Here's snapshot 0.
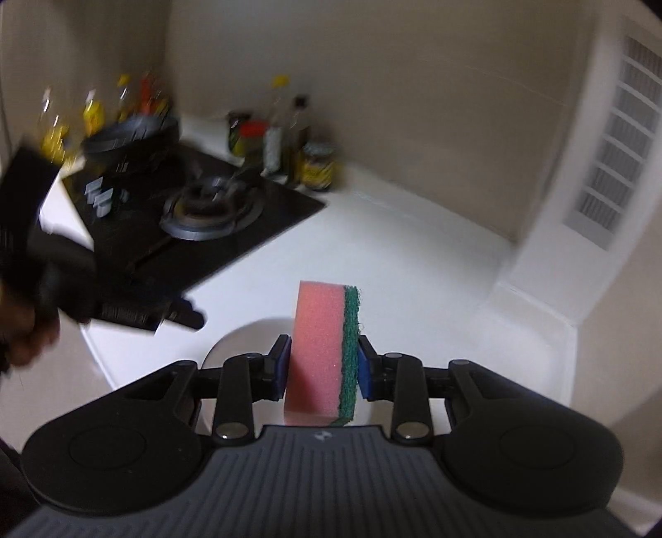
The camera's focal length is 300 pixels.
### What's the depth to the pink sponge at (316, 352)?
Close to 0.118 metres.

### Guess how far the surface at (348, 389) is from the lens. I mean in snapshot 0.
0.113 metres or so.

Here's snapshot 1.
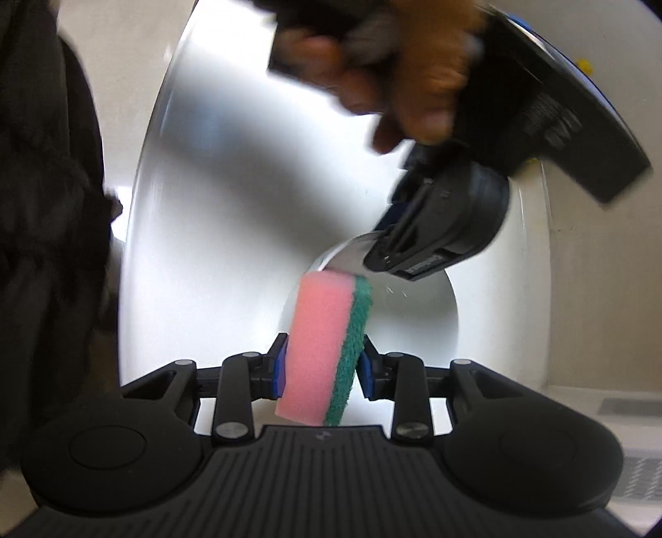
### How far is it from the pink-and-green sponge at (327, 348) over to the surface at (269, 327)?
Around 0.129 metres.

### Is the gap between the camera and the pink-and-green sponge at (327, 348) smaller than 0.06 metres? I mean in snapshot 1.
no

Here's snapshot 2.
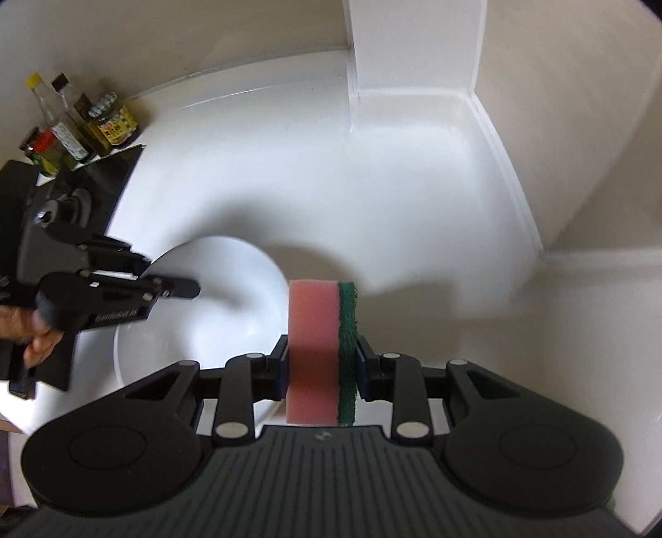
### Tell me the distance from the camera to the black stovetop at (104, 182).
It's 0.395 metres away.

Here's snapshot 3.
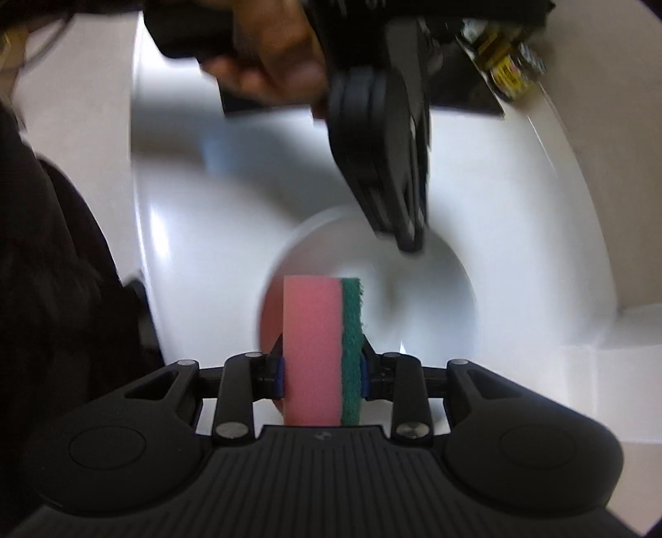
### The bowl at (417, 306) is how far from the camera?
About 0.241 metres from the camera.

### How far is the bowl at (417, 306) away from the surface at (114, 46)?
It's about 1.960 metres.

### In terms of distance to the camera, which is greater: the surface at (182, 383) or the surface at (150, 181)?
The surface at (150, 181) is further.

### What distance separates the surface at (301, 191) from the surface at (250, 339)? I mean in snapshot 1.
My estimate is 0.128 metres.

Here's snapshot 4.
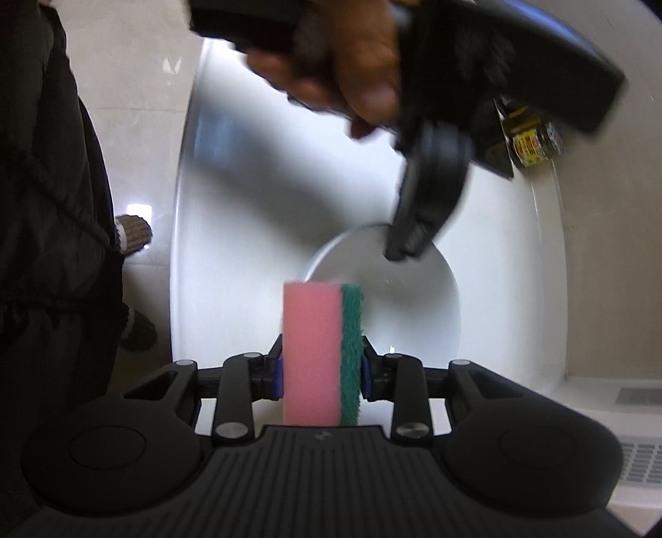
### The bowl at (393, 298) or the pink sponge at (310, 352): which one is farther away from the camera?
I think the bowl.

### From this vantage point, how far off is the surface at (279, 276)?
I'd estimate 0.261 metres.

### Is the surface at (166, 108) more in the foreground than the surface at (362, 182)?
no

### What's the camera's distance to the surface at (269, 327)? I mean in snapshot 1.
That's 0.237 metres.

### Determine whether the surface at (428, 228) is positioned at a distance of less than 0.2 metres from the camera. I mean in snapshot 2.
no

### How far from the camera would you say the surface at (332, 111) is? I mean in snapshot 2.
That's 0.374 metres.

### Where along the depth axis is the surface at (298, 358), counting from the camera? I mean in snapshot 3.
Looks like 0.110 metres.

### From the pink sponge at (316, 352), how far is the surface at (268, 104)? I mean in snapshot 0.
They're about 0.713 metres apart.

